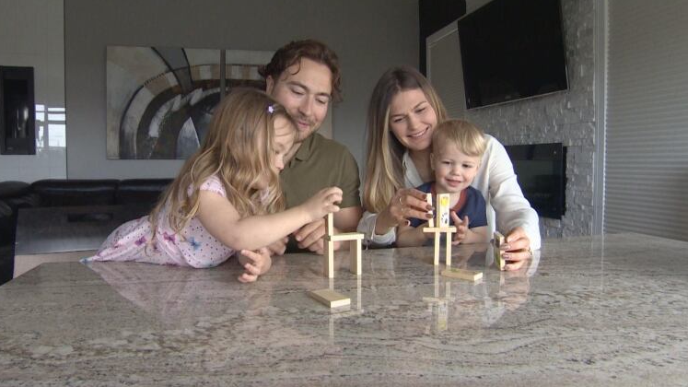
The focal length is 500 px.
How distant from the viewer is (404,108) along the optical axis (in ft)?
5.12

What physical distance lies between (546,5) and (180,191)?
3.04m

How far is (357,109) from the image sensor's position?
5.60m

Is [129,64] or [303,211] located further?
[129,64]

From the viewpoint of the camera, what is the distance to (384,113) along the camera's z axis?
5.27 ft

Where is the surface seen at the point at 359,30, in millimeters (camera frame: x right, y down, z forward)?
(173, -1792, 5552)

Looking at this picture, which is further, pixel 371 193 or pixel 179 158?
pixel 179 158

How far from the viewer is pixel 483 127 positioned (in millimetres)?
4478

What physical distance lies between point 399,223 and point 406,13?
4.93 metres

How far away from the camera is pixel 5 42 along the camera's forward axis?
15.5ft

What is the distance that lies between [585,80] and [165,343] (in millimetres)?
3276

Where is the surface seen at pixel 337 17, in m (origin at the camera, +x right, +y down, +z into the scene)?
(-0.07, -1.91, 5.47)

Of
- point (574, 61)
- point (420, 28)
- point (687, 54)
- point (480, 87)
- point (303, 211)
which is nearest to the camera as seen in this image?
point (303, 211)

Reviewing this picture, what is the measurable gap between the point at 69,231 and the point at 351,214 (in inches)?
33.6

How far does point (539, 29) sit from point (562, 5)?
21cm

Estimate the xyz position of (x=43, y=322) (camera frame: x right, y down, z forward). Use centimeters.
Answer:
(-41, 18, 69)

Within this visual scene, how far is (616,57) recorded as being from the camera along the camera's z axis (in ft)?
9.89

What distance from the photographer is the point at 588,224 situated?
325cm

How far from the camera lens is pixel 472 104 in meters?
4.53

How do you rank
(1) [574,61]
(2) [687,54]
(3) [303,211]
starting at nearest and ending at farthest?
1. (3) [303,211]
2. (2) [687,54]
3. (1) [574,61]

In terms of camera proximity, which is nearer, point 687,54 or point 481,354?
point 481,354

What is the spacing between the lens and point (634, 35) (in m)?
2.88

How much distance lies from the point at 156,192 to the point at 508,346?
388 centimetres
